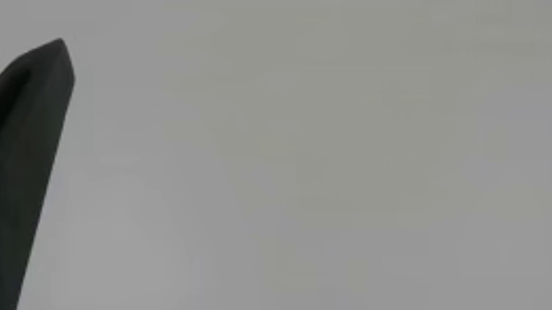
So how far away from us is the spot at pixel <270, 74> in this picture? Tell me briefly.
The spot at pixel <270, 74> sits about 0.336 m away.
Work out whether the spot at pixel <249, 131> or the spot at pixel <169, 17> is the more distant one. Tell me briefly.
I think the spot at pixel <169, 17>.
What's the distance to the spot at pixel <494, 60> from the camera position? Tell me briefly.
Around 0.338 m.
